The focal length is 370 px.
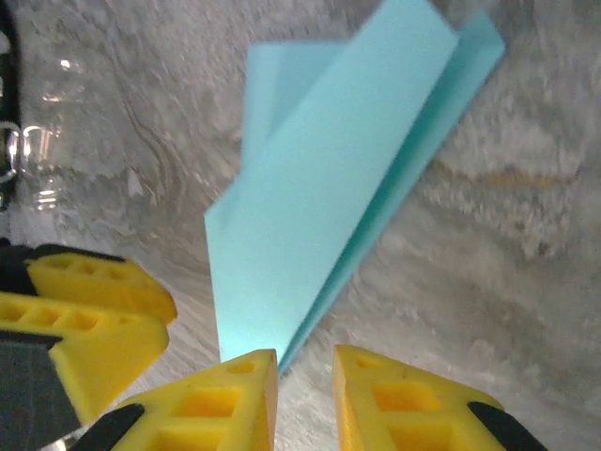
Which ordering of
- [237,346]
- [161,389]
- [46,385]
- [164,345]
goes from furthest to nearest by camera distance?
[237,346] → [164,345] → [46,385] → [161,389]

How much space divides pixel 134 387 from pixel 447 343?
0.276m

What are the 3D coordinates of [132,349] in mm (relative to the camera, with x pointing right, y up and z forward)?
(-64, -47, 138)

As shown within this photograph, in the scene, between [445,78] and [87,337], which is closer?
[445,78]

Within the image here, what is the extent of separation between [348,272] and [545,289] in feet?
0.185

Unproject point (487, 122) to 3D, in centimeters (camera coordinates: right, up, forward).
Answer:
(4.5, 2.5, 8.7)

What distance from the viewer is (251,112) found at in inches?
5.71

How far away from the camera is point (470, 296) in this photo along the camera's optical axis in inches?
3.80

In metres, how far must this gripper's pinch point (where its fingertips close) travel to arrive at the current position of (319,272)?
0.041

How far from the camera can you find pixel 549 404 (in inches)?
3.45

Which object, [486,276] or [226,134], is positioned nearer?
[486,276]

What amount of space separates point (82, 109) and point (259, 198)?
217mm

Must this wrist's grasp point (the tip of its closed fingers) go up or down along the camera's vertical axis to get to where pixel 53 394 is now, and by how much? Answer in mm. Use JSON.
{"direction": "down", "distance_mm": 22}

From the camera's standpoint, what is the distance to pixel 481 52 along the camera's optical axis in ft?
0.280

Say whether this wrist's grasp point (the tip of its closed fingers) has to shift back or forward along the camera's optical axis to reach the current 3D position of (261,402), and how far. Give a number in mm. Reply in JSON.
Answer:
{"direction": "back", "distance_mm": 28}

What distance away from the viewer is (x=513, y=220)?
8.7cm

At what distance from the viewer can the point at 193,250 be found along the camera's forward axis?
0.194 metres

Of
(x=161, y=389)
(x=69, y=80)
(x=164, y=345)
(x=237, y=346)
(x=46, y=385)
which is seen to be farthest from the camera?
(x=69, y=80)

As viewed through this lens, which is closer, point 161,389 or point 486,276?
point 161,389

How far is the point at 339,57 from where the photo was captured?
0.357 ft

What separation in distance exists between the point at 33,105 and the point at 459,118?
0.437 m

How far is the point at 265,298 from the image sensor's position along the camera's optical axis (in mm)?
151

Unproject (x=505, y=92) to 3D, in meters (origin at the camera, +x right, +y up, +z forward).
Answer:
(0.047, 0.031, 0.084)

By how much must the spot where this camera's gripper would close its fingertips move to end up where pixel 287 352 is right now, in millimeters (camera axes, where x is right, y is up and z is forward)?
(-7, -17, 58)

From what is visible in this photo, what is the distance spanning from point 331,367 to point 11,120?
48.0 centimetres

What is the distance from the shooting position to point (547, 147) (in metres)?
0.080
